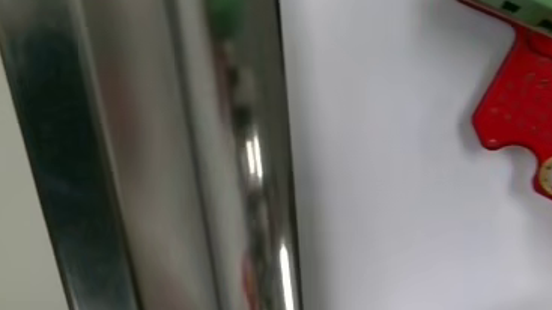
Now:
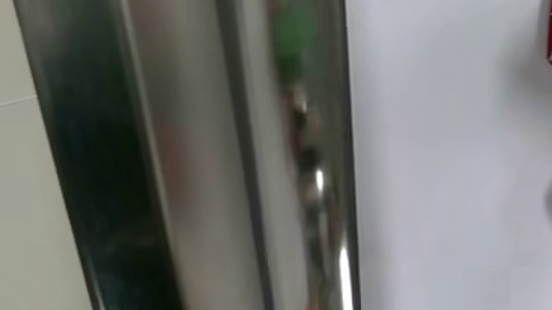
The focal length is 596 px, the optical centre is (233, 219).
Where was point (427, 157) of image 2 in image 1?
[352, 89]
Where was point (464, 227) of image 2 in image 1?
[386, 155]
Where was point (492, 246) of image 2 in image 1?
[412, 172]
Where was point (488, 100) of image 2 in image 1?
[403, 35]
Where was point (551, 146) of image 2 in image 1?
[460, 77]
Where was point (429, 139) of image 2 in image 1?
[353, 72]
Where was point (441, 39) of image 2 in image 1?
out of view
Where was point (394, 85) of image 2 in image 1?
[320, 22]
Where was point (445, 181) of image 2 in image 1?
[369, 112]
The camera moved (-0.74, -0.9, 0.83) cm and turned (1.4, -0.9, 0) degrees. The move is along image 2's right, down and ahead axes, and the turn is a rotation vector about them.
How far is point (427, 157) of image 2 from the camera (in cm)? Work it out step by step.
In image 1: (352, 89)
Lens distortion: small
With the camera's turn undone = (352, 89) rotated by (-1.4, 0.9, 0) degrees = (361, 104)
Disparity in x = 361 - 427 = -66 px
Pixels from centre = 361 - 233 = 128 px
Depth = (focal length * move right - pixels from centre * move ahead) / disparity = (596 * (-0.74) - 128 * 0.83) / (-66) = (-441.04 - 106.24) / (-66) = -547.28 / (-66) = 8.3 cm
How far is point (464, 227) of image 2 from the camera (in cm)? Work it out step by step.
In image 1: (386, 155)
Lens distortion: small
With the camera's turn undone = (386, 155) rotated by (-1.4, 0.9, 0) degrees = (396, 169)
Disparity in x = 396 - 464 = -68 px
Pixels from centre = 396 - 233 = 163 px
Depth = (focal length * move right - pixels from centre * move ahead) / disparity = (596 * (-0.74) - 163 * 0.83) / (-68) = (-441.04 - 135.29) / (-68) = -576.33 / (-68) = 8.5 cm
